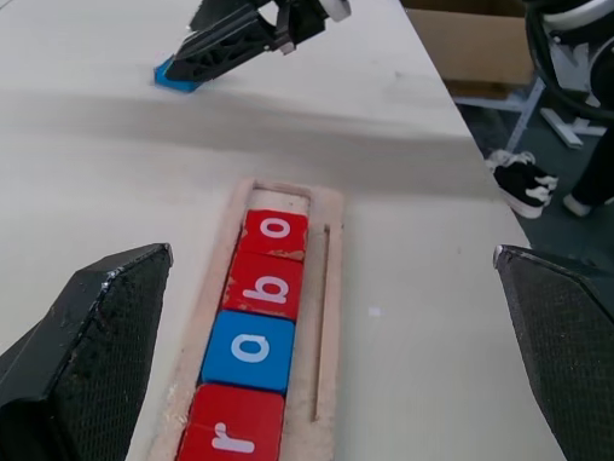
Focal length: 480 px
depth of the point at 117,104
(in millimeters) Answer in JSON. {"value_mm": 308}
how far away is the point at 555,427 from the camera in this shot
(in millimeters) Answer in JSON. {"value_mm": 84}
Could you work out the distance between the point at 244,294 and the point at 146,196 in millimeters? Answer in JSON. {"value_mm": 87}
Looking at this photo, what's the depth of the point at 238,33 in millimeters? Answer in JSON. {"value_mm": 282}
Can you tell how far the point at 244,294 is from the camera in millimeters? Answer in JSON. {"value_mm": 200}
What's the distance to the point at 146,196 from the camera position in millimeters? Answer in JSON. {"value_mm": 247}
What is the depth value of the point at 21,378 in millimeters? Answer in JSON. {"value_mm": 58}
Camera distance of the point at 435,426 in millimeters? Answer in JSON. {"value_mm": 182}
